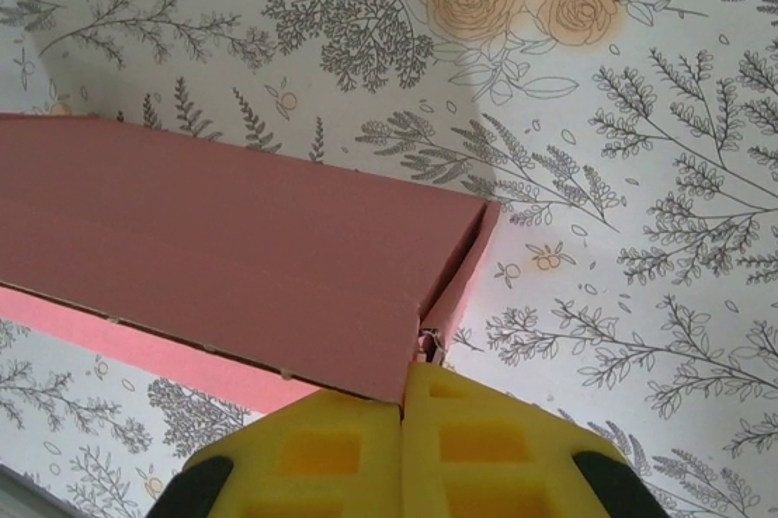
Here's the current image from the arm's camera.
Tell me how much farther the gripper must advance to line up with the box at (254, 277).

~2.1 cm.

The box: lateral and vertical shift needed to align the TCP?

Left: 2.9 cm, then up: 0.9 cm.

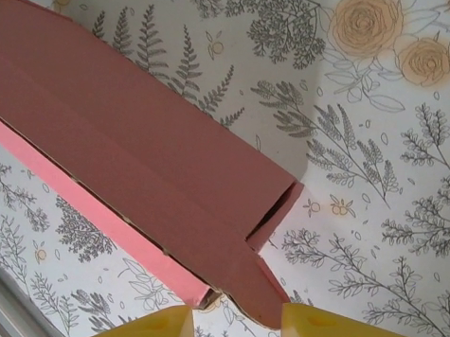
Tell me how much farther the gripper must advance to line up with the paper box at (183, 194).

~3.7 cm.

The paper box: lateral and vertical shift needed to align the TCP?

Left: 1.7 cm, then up: 1.7 cm.

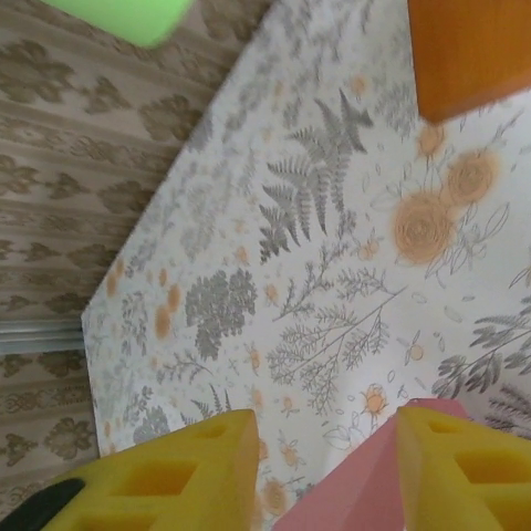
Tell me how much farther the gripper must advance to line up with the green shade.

~9.8 cm.

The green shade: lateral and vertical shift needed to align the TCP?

Left: 6.1 cm, then up: 8.5 cm.

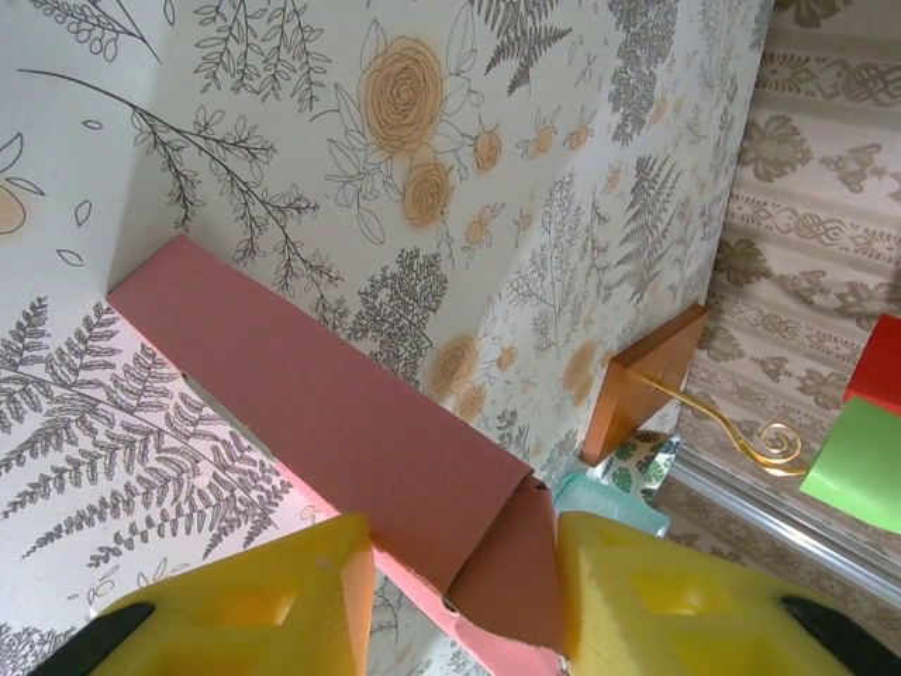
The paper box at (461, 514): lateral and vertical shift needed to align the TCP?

Left: 0.1 cm, then up: 0.3 cm.

